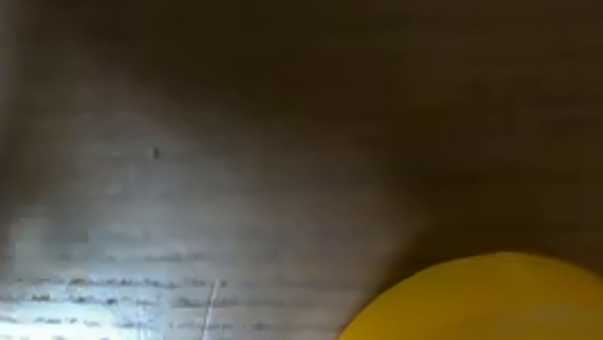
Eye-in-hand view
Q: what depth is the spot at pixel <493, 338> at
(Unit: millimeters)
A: 106 mm or so.
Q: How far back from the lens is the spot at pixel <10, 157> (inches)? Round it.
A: Close to 4 in.
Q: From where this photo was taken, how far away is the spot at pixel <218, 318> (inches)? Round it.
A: 5 in.
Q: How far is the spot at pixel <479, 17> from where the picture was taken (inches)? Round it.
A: Somewhere near 4 in.
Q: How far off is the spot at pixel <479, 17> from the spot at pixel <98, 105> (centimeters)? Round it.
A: approx 6 cm
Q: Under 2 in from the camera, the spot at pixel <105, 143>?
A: no
